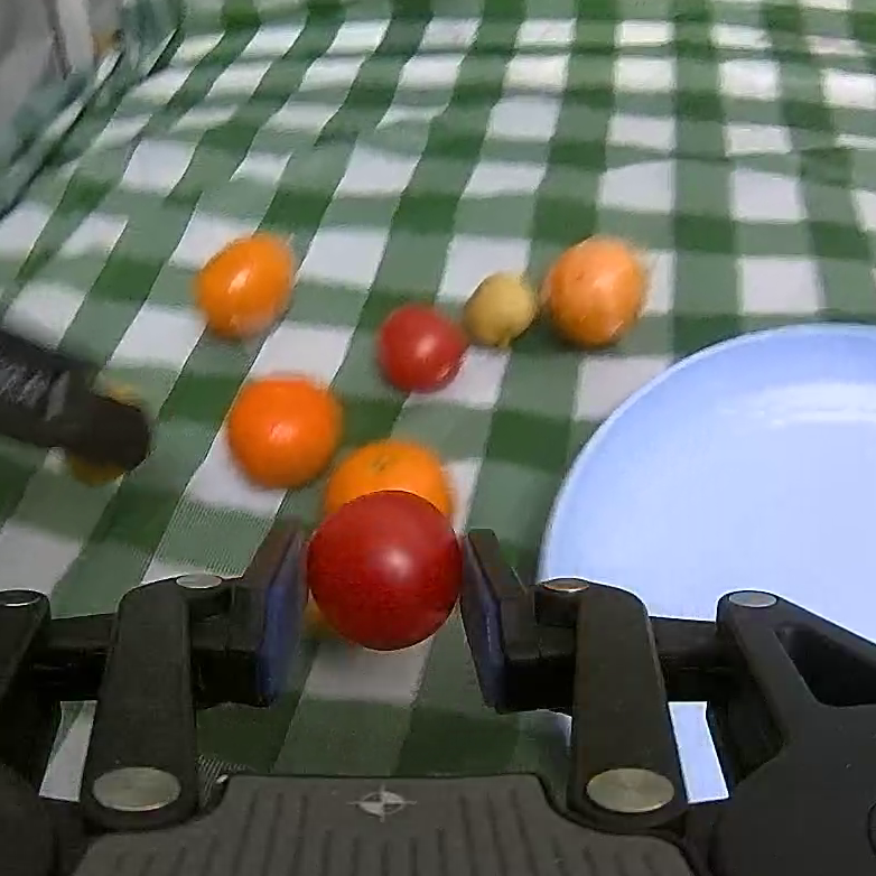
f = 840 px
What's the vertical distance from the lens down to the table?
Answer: approximately 21.7 centimetres
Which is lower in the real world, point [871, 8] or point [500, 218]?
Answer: point [500, 218]
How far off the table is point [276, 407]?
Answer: approximately 2.2 centimetres
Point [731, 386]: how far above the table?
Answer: approximately 1.6 centimetres
